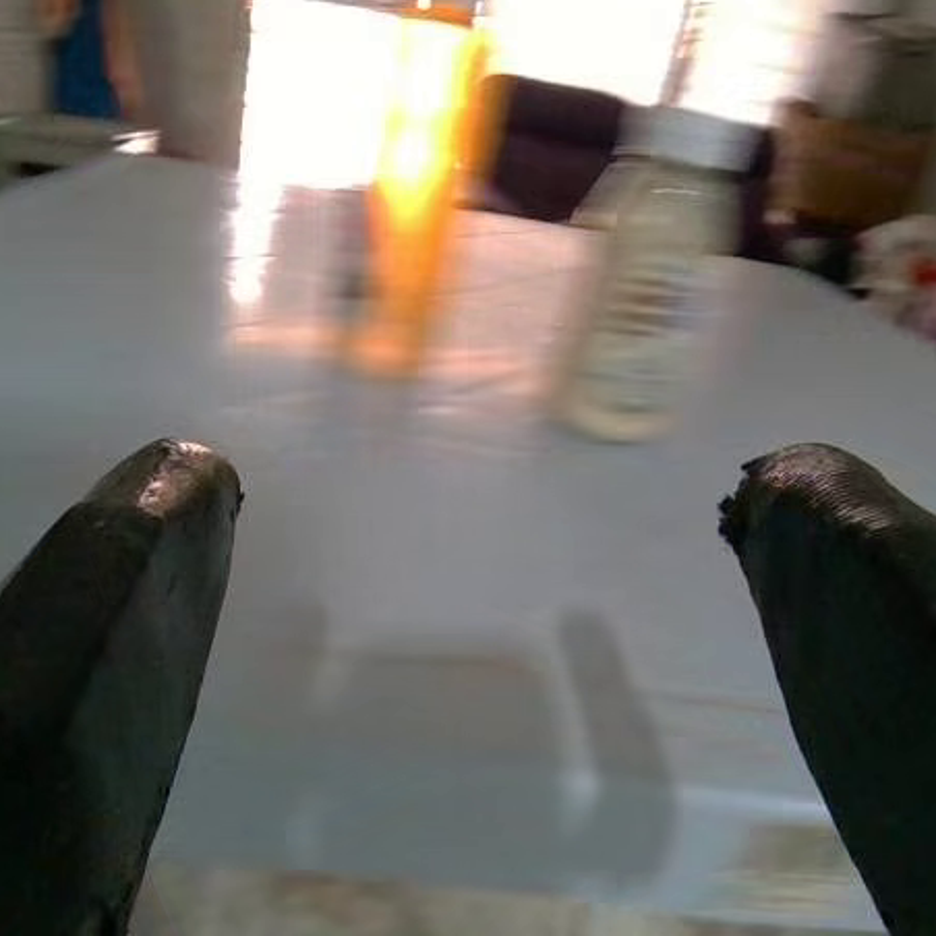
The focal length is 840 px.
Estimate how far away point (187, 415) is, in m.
0.302
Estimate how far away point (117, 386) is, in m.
0.313
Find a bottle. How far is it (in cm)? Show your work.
Position in the image: (632, 346)
Edges: (600, 437), (711, 116)
Span in the image = √((711 − 600)² + (437 − 116)²) = 340 px
Real span ≈ 12.9 cm
Depth = focal length × real span / span in the image = 840 × 12.9 / 340 = 31.9 cm
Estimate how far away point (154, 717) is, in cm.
7.3
